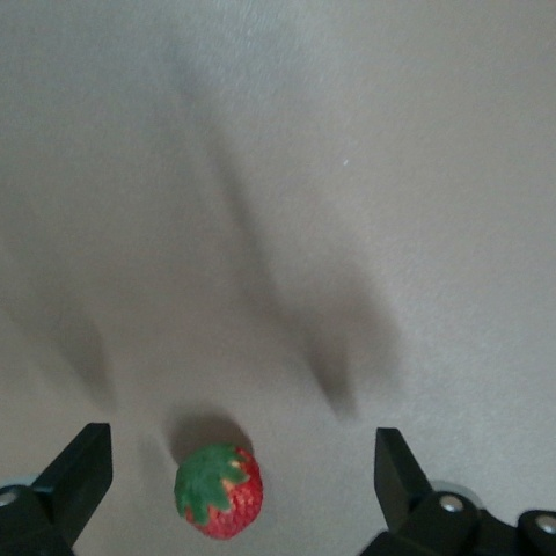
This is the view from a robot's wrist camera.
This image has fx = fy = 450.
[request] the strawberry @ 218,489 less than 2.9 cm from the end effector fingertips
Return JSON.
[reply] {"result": true}
